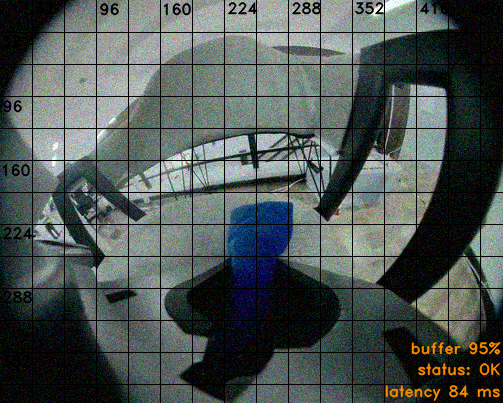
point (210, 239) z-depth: 0.144 m
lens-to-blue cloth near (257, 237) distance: 0.095 m
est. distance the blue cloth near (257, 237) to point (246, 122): 0.231 m
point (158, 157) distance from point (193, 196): 0.930 m
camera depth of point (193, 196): 1.115 m
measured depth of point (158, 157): 0.252 m
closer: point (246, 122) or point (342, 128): point (342, 128)
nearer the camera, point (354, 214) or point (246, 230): point (246, 230)
